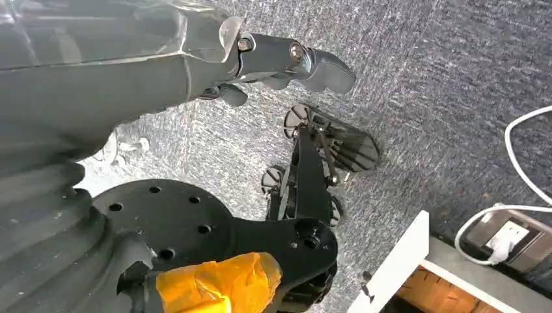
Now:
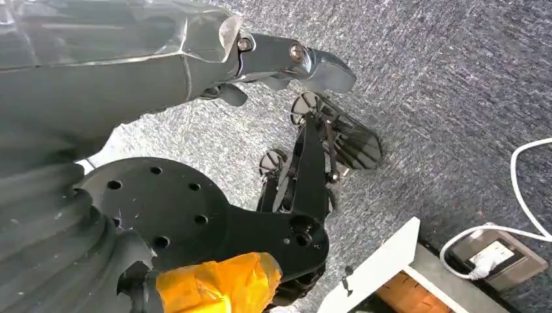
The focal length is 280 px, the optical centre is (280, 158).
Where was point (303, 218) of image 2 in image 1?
[308, 221]
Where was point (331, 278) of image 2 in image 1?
[351, 288]
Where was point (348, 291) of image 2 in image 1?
[370, 298]
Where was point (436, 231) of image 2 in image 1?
[447, 221]
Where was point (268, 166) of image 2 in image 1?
[270, 183]
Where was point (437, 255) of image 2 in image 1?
[453, 246]
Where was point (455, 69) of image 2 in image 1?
[433, 60]
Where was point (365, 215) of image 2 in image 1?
[374, 217]
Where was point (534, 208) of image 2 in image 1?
[538, 182]
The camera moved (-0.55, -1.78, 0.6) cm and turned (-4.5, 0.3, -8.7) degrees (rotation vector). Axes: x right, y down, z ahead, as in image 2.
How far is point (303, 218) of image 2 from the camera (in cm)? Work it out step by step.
Match in image 1: (308, 221)
Lens distortion: small
Corrected for the turn = (308, 221) rotated by (4.5, -0.3, 8.7) degrees = (298, 202)
Parallax in y = 202 - 218 = -16 px
Pixels from centre = 202 - 158 = 44 px
Depth = (focal length · move down - pixels from centre · move ahead) / parallax = (280 · (-1.78) - 44 · 0.6) / (-16) = (-498.4 - 26.4) / (-16) = -524.8 / (-16) = 32.8 cm
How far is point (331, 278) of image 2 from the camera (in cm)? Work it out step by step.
Match in image 1: (351, 288)
Lens distortion: small
Corrected for the turn = (351, 288) rotated by (4.5, -0.3, 8.7) degrees = (329, 271)
Parallax in y = 271 - 278 = -7 px, too small to triangulate
Estimated depth ≈ 80.8 cm
